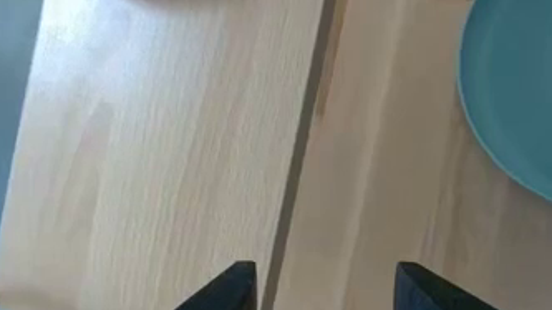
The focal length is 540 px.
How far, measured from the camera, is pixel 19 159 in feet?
1.11

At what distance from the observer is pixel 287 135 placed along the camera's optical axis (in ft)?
0.81

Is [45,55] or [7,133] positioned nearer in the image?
[45,55]

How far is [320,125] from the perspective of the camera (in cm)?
40.4

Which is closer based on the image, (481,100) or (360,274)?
(481,100)

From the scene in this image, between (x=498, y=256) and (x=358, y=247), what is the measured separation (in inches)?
3.65

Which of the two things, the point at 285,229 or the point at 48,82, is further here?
the point at 48,82

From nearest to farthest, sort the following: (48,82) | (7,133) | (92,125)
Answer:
1. (92,125)
2. (48,82)
3. (7,133)

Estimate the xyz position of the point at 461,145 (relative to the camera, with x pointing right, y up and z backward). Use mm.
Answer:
(122, 6, -350)

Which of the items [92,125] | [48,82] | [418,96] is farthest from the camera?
[418,96]

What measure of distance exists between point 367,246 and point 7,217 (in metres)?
0.24

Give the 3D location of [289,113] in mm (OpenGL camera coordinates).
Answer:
(6, 18, -247)

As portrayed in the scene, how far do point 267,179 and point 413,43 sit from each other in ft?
0.60

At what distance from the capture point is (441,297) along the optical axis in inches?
3.33

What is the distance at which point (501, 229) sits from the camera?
0.33 meters

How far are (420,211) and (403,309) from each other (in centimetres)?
27.3

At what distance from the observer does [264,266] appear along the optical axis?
0.24 m

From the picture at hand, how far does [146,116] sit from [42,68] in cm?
9.5

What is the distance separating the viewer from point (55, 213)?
1.039 ft

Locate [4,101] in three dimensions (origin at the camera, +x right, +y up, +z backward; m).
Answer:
(-0.933, 0.180, -1.868)

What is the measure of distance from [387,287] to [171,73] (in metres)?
0.20

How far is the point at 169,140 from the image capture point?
0.920 ft

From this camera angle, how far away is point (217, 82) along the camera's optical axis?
26.9cm
